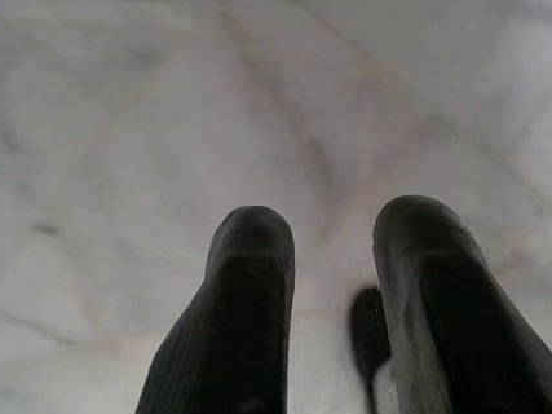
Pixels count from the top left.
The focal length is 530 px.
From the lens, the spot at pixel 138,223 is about 0.691 m away.
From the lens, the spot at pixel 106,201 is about 0.705 m away.
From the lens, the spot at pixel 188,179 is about 0.688 m away.
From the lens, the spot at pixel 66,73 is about 0.801 m away.
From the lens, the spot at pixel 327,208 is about 0.668 m away.
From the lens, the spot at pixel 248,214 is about 0.104 m away.
